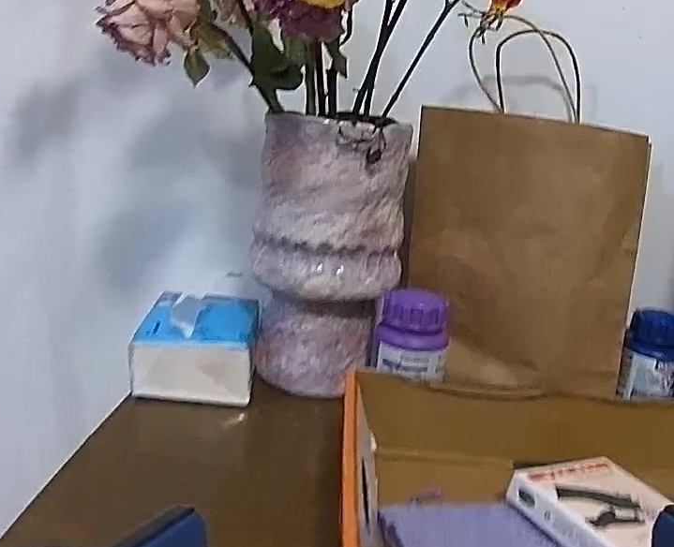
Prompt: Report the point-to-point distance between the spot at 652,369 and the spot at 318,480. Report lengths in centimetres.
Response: 33

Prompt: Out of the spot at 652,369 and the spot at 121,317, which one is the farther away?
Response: spot at 121,317

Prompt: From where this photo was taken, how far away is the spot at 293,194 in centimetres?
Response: 55

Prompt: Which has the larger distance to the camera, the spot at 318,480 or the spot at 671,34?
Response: spot at 671,34

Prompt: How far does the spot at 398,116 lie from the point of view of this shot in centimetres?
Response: 65

